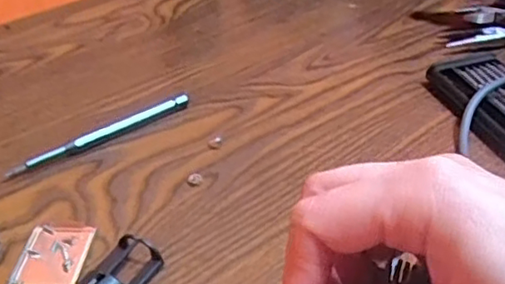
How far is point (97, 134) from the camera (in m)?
0.43
